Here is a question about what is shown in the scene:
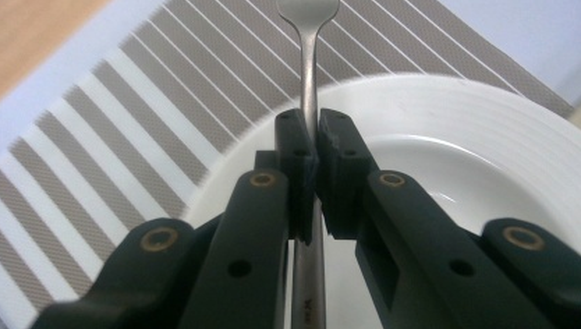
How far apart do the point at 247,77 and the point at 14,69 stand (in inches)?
5.64

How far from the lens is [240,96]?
0.172m

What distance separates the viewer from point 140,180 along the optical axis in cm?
16.8

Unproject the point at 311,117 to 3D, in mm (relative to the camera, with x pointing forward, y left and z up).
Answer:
(109, -7, 17)

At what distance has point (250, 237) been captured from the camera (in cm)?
6.2

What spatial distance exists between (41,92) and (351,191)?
198 mm

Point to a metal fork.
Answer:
(308, 74)

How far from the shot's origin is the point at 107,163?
171 mm

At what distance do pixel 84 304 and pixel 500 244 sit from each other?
0.077m

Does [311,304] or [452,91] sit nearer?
[311,304]

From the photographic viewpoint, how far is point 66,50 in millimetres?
182

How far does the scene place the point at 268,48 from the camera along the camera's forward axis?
17.5 cm

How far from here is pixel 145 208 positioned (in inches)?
6.50

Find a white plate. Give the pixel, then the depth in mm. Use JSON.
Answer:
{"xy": [484, 130], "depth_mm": 133}

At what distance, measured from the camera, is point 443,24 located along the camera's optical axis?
0.171 metres

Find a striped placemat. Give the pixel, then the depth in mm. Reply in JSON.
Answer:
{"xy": [135, 115], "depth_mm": 174}

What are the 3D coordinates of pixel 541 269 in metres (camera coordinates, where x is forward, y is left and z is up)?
(0.055, -0.046, -0.019)

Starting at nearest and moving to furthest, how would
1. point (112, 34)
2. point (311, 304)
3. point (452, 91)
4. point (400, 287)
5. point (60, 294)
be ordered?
point (400, 287) < point (311, 304) < point (452, 91) < point (60, 294) < point (112, 34)

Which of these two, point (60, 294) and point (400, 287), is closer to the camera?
point (400, 287)

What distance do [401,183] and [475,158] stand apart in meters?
0.080
